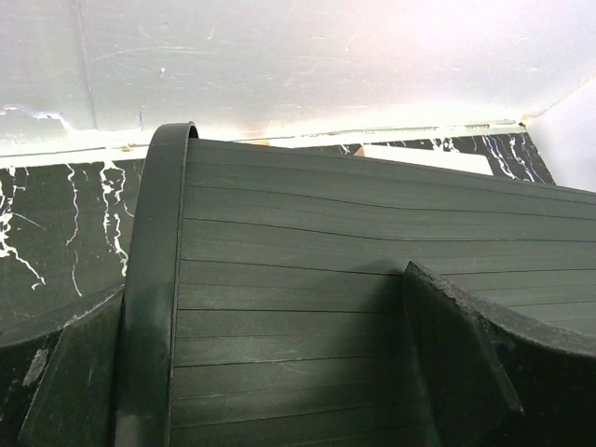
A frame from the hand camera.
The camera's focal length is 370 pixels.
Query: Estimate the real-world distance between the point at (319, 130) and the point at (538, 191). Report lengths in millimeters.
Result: It comes to 336 mm.
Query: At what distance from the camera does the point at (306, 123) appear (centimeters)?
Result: The camera is 48.6 cm from the point at (306, 123).
